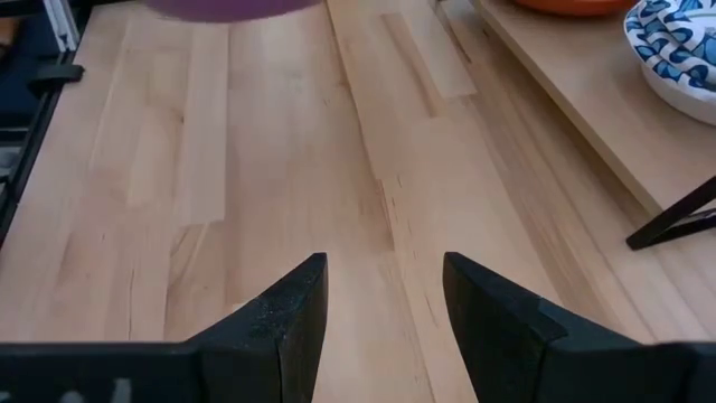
Who's closer to the camera, the spot at (360, 82) or the spot at (430, 355)?

Going with the spot at (430, 355).

Who's closer to the camera, the spot at (406, 279) or the spot at (336, 383)?

Going with the spot at (336, 383).

Who's closer to the camera, the spot at (376, 263) or the spot at (509, 383)?

Going with the spot at (509, 383).

The spot at (509, 383) to the spot at (430, 355), how far?

It's about 19.8 centimetres.

